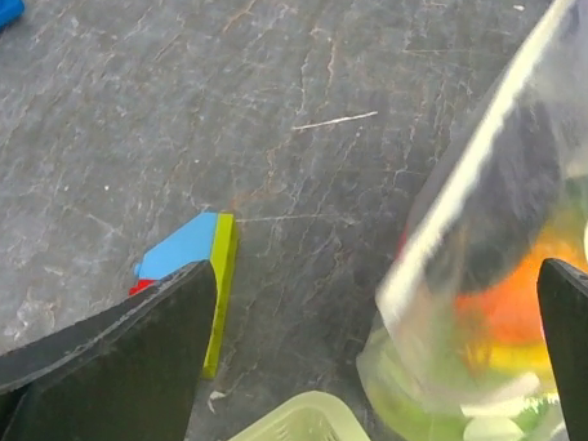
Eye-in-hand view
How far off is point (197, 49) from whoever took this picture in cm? 47.1 cm
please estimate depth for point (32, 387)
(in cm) 7.8 cm
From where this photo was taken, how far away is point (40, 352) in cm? 9.5 cm
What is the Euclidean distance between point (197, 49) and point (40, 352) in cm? 41.0 cm
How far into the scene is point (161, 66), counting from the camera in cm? 46.2 cm
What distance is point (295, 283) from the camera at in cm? 37.5 cm
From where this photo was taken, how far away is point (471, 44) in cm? 47.9 cm
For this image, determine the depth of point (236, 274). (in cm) 37.9 cm
